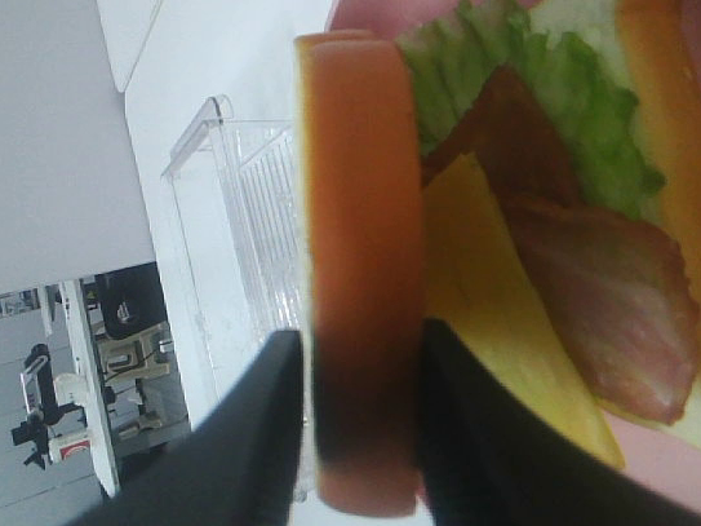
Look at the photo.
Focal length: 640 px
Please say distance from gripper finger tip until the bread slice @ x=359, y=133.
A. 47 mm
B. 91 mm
A. 47 mm

